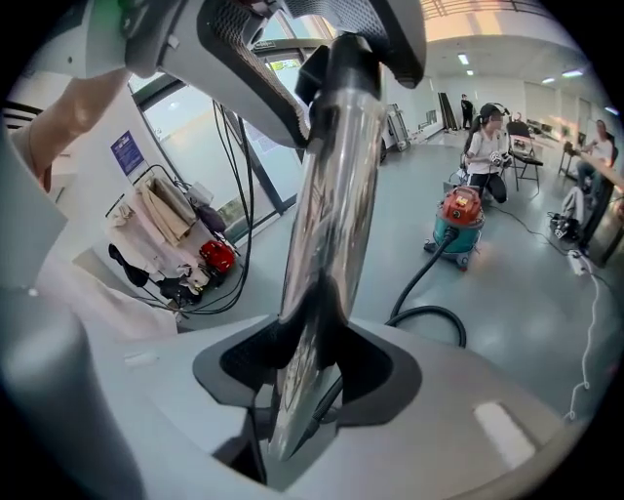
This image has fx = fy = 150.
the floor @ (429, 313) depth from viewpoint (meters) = 0.68
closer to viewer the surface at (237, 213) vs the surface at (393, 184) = surface at (393, 184)
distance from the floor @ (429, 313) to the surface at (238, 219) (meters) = 2.58
